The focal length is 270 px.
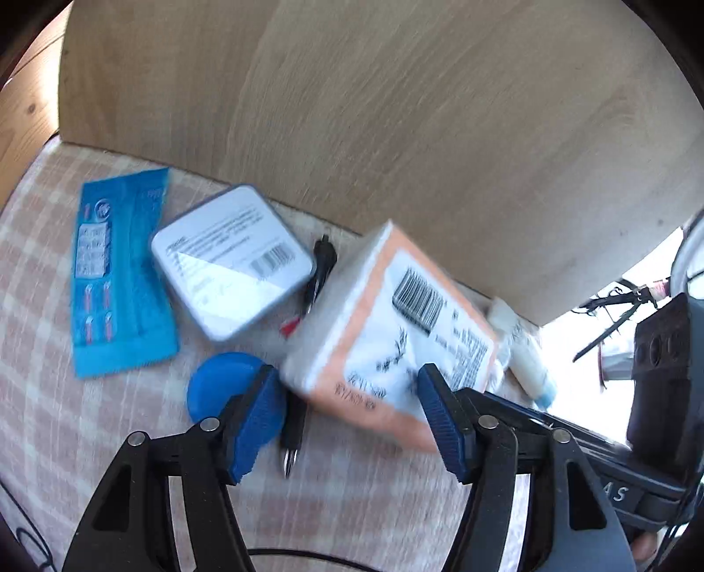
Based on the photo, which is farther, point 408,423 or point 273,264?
point 273,264

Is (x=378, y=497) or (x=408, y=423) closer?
(x=408, y=423)

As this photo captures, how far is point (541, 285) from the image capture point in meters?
0.209

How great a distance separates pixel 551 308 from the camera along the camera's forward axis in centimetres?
23.7

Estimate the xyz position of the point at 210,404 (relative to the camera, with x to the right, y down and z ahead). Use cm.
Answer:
(-6.1, 4.6, 10.1)

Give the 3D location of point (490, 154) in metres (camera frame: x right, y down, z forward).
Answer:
(0.079, -0.080, 0.121)

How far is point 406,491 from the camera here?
154mm

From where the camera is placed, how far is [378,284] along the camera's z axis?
0.344ft

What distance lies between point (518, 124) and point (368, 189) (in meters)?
0.098

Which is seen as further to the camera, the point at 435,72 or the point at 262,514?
the point at 262,514

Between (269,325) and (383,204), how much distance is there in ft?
0.325

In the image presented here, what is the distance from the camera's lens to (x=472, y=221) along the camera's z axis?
0.164 metres

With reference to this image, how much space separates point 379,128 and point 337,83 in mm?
32

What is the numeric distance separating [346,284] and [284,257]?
0.044 m

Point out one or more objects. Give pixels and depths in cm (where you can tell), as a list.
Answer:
- wooden board (396, 131): 11.9 cm
- table (66, 440)
- blue sachet (118, 273): 10.6 cm
- square tin (232, 263): 11.9 cm
- black pen (292, 427): 12.6 cm
- blue round lid (219, 387): 10.4 cm

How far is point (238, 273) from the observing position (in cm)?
12.0

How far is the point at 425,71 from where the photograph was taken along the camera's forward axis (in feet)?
0.292

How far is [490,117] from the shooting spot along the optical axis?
10.3 centimetres
